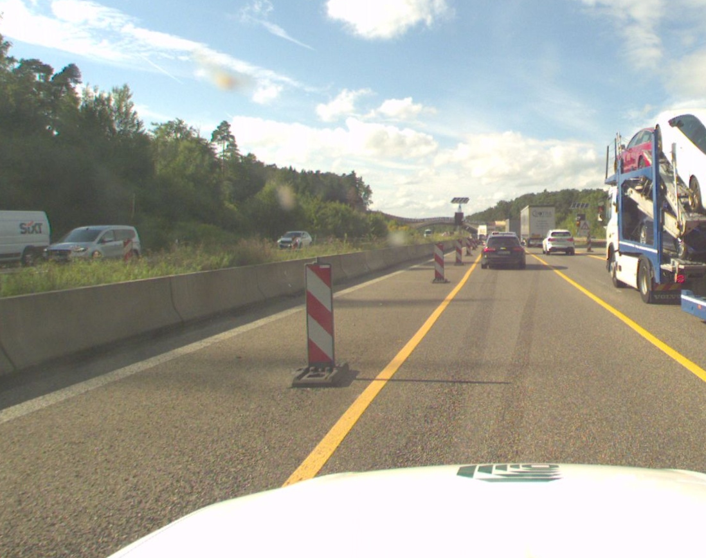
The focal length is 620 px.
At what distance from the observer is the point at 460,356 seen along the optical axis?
7.55m

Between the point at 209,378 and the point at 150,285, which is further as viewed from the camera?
the point at 150,285

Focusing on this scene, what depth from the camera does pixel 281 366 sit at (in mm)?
7303

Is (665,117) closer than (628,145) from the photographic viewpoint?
Yes

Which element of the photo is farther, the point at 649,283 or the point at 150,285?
the point at 649,283

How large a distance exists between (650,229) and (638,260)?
2.52 ft

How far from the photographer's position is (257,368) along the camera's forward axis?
6715 mm

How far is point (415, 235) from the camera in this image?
40.9 metres

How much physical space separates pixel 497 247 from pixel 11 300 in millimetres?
18802

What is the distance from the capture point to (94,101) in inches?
3080

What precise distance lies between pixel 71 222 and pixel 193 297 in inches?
1455

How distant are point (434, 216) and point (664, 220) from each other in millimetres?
8908

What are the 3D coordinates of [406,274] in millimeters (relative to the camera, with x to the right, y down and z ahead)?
(2098, -184, 22562)

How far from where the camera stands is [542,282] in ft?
59.1

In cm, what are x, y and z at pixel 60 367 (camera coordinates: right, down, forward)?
(-316, 95, 825)

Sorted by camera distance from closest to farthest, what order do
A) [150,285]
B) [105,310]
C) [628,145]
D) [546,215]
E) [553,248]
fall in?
1. [105,310]
2. [150,285]
3. [628,145]
4. [553,248]
5. [546,215]

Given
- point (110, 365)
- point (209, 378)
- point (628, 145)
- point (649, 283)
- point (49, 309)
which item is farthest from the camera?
point (628, 145)

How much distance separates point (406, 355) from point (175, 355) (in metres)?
2.84

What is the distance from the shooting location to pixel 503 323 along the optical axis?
10.2 metres

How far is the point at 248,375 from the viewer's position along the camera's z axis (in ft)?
22.5

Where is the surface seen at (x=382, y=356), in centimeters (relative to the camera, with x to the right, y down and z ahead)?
(44, 92, 781)

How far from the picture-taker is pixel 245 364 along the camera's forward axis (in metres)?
7.53

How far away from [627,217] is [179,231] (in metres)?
47.4
